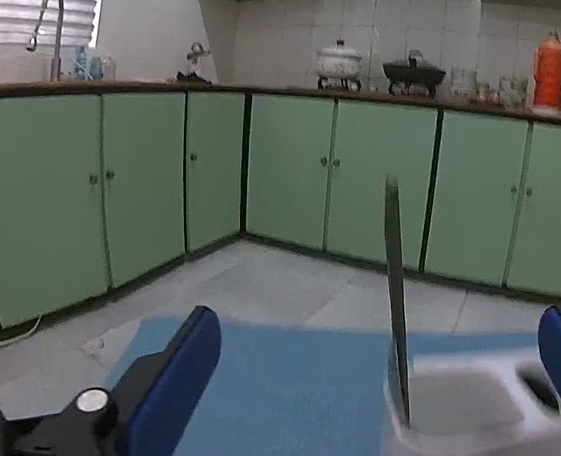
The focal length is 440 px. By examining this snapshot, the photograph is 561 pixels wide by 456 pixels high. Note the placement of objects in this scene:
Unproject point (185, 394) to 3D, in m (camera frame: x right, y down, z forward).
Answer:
(-0.024, 0.039, 0.097)

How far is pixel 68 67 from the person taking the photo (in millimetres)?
1701

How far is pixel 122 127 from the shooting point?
145.1 cm

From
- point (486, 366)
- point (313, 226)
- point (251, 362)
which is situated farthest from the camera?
point (313, 226)

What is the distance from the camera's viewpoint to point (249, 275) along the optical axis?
188.1 centimetres

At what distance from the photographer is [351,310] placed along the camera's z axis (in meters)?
1.609

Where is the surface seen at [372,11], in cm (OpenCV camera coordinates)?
(46.3, -118.4, 213.6)

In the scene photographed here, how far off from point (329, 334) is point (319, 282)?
1340 mm

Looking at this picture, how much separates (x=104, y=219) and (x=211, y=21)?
5.021ft

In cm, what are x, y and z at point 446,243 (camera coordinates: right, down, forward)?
(68.4, 7.3, 172.0)

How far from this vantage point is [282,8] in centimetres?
241.7

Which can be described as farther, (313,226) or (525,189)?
(313,226)

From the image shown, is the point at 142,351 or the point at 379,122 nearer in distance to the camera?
the point at 142,351

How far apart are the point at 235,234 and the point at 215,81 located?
38.85 inches

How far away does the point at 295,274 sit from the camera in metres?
1.901

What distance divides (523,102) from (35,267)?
75.06 inches

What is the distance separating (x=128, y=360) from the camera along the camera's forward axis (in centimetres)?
42.8

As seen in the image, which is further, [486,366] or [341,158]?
[341,158]

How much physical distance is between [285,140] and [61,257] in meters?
1.140

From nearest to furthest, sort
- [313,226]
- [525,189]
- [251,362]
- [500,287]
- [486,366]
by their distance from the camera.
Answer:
[486,366] < [251,362] < [525,189] < [500,287] < [313,226]

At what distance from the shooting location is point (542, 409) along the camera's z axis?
19.1 cm

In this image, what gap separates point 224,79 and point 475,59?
1.524 m

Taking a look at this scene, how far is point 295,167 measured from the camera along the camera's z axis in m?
2.014
